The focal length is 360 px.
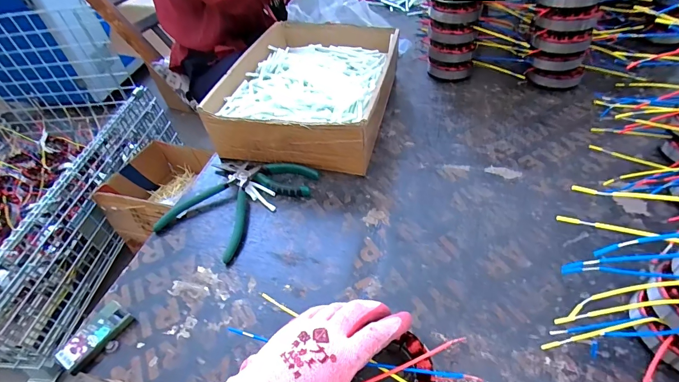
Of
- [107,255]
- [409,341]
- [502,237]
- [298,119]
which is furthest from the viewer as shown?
[107,255]

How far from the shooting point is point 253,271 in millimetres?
410

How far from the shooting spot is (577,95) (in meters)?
0.62

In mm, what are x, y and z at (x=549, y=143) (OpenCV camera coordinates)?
(313, -71, 529)

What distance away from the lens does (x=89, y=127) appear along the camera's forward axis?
131.5cm

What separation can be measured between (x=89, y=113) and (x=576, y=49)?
146.9cm

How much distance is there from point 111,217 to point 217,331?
2.469 ft

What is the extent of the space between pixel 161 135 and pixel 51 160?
413 millimetres

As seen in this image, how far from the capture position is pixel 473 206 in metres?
0.45

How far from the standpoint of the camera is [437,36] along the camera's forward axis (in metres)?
0.63

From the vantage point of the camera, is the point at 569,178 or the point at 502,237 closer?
the point at 502,237

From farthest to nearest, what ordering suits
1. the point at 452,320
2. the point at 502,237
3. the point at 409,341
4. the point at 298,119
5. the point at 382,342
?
the point at 298,119 > the point at 502,237 > the point at 452,320 > the point at 409,341 > the point at 382,342

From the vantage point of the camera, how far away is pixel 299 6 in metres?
0.67

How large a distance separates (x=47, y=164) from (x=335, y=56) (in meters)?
1.18

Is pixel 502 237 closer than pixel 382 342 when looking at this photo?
No

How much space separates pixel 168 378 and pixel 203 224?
7.22 inches

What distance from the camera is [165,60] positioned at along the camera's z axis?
996mm

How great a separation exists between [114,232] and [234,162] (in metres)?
0.69

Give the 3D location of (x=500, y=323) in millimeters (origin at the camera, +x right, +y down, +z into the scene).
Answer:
(157, 129, 347)

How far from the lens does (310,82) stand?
0.56 m

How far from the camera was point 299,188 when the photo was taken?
0.48 metres

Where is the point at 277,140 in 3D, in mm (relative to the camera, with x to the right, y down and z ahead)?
(-84, -69, 490)

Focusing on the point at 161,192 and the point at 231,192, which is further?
the point at 161,192
